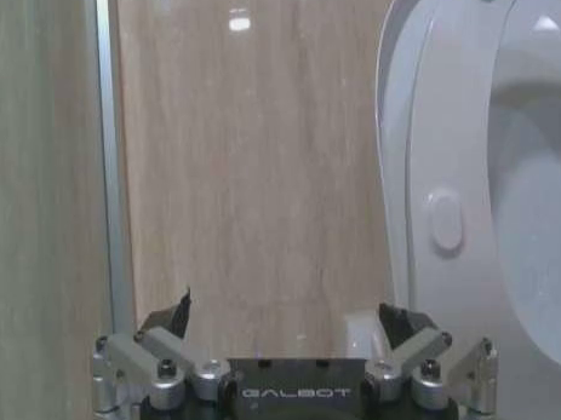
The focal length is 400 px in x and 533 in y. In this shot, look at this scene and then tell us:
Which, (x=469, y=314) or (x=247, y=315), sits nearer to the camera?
(x=469, y=314)

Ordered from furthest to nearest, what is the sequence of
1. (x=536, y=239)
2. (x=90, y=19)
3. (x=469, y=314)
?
(x=90, y=19) > (x=536, y=239) > (x=469, y=314)

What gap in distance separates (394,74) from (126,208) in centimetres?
48.7

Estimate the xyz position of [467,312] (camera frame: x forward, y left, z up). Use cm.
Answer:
(39.5, -18.4, -7.6)

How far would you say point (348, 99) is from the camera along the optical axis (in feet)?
2.47

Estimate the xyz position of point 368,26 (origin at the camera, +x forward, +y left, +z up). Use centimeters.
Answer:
(76.7, -17.3, 27.1)

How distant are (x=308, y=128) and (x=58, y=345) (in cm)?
48.5

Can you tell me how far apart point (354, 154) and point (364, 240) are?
12.2 cm

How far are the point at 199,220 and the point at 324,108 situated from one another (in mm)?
282

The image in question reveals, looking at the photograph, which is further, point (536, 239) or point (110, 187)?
point (110, 187)

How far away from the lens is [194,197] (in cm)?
71.7

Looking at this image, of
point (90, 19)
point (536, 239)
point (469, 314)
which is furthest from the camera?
point (90, 19)

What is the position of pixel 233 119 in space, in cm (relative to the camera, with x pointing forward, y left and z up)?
(73.2, 8.9, 12.7)

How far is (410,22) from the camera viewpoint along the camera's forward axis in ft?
1.64

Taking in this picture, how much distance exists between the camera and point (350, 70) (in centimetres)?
75.7

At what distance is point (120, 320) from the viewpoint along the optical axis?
0.67 m

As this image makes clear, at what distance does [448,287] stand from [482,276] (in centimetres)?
3.4

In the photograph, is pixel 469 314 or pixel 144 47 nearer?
pixel 469 314

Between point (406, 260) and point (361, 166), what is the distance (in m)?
0.35

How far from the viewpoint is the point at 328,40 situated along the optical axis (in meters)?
0.76

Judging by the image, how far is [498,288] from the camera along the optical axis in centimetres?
39.6

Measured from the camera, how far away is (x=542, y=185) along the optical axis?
0.51m

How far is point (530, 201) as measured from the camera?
1.642ft
